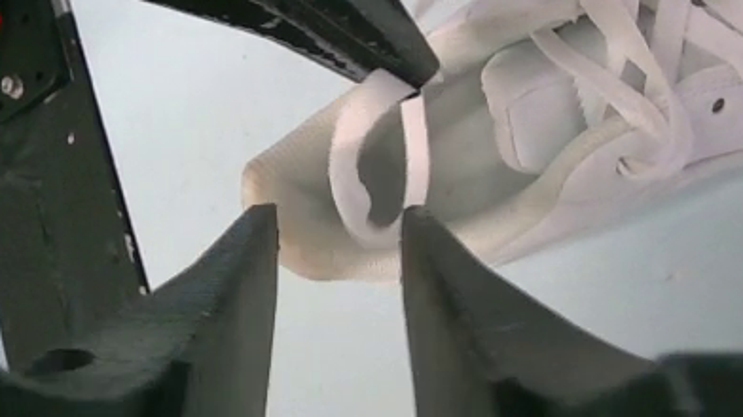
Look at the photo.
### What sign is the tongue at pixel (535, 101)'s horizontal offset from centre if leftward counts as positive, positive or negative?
negative

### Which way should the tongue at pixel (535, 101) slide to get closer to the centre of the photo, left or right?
left

